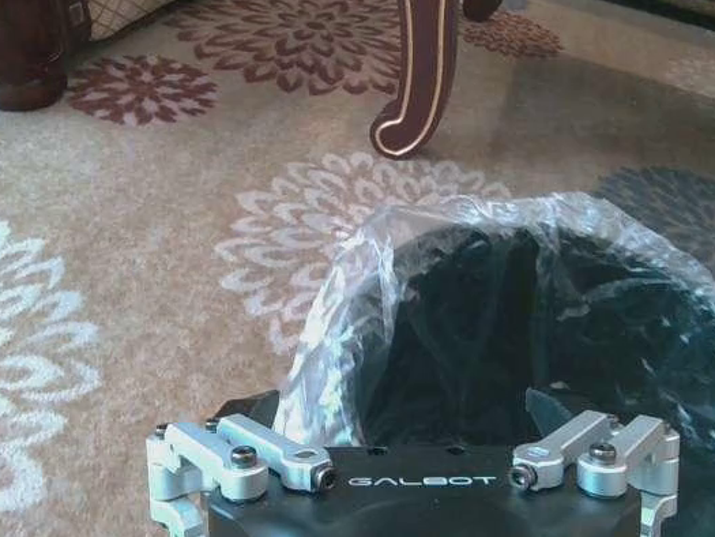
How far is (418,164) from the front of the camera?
2.631 ft

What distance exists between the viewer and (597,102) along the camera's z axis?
1057 millimetres

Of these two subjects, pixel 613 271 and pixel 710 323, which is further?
pixel 613 271

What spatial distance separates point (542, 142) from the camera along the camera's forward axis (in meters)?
0.905

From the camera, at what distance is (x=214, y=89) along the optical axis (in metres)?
0.870

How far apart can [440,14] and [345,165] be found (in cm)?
23.3

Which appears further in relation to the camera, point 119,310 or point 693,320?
point 119,310

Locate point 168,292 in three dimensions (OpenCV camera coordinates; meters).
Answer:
(-0.196, 0.025, 0.562)

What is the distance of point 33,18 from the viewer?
68.7 cm

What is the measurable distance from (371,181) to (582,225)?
47.9cm

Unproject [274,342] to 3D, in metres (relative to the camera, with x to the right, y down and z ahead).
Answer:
(-0.082, 0.074, 0.535)

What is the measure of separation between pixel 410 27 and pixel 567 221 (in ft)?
1.564

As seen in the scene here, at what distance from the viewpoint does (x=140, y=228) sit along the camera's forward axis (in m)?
0.624

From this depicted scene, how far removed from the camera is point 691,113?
1.088 m

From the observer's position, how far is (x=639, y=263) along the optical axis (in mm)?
286

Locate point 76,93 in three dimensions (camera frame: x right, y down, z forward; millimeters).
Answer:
(-412, -257, 802)

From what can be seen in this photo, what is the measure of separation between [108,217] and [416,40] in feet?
1.428

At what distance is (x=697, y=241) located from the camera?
2.507 ft

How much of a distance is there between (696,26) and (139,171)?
164.4 cm

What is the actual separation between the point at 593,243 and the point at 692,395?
3.87 inches

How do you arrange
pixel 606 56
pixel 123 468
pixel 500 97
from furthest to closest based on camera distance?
pixel 606 56, pixel 500 97, pixel 123 468

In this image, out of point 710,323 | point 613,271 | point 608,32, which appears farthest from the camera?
point 608,32

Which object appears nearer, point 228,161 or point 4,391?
point 4,391
